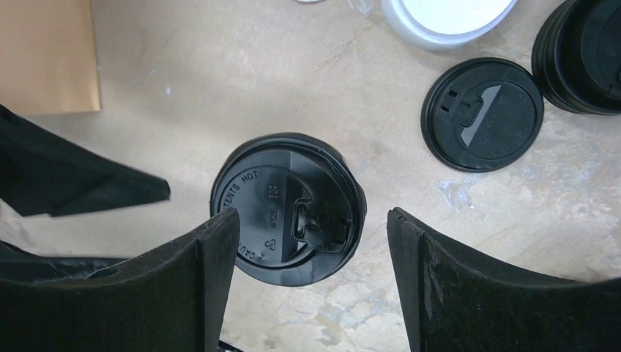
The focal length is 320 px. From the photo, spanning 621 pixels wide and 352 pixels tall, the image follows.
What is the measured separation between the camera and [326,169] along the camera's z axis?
0.162 meters

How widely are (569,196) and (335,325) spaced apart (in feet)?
0.783

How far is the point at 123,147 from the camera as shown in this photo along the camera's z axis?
0.306 m

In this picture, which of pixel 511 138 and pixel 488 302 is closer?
pixel 488 302

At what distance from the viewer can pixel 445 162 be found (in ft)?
0.854

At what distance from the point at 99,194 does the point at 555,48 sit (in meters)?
0.302

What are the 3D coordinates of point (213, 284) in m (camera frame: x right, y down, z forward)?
(-0.036, 0.036, 0.111)

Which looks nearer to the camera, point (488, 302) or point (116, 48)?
point (488, 302)

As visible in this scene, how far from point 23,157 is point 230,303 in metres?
0.237

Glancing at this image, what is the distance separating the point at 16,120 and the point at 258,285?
23.6 cm

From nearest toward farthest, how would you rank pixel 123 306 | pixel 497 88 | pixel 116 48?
pixel 123 306 < pixel 497 88 < pixel 116 48

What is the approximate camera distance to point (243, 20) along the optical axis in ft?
0.865

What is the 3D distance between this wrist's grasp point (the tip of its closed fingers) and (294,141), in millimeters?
39

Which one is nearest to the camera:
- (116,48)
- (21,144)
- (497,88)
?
(21,144)

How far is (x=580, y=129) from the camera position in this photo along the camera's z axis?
247 millimetres

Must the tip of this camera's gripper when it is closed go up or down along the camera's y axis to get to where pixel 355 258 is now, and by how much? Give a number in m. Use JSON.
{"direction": "down", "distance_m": 0.057}

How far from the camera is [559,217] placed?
26.4 cm

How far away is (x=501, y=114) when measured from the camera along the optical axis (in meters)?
0.238

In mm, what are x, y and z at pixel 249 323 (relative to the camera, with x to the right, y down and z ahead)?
(-70, 149, 333)

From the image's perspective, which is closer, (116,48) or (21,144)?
(21,144)

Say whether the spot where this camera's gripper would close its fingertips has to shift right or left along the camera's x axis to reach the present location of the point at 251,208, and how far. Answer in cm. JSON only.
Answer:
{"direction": "left", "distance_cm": 3.4}

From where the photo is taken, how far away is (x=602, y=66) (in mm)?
201

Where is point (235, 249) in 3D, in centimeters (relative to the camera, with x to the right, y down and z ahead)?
(-3.6, 3.1, 14.2)

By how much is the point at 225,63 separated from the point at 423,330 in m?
0.254

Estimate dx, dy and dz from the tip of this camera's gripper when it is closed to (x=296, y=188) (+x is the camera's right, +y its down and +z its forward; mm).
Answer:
(-8, -12, 17)

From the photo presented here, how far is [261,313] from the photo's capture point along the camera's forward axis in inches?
12.91

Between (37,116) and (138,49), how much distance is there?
130 mm
